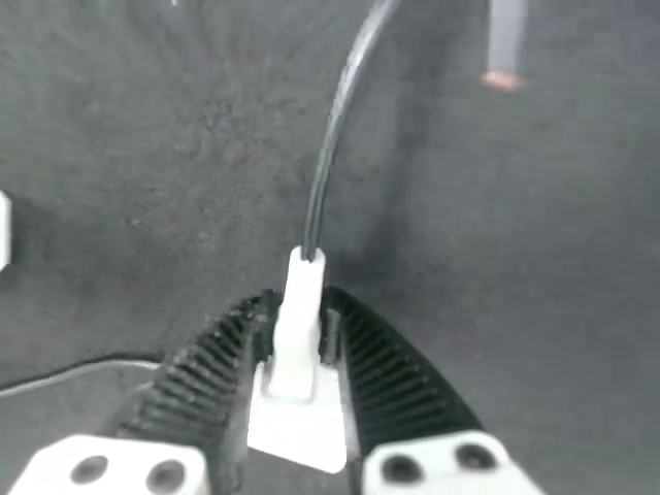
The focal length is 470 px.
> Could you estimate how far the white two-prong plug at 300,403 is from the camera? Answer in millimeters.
about 123 millimeters
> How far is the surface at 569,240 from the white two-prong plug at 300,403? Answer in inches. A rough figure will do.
about 3 inches
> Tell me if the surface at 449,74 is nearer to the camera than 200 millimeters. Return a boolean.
true
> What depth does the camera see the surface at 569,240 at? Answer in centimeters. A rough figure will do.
about 13 centimeters
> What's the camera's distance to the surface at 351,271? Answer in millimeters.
about 140 millimeters
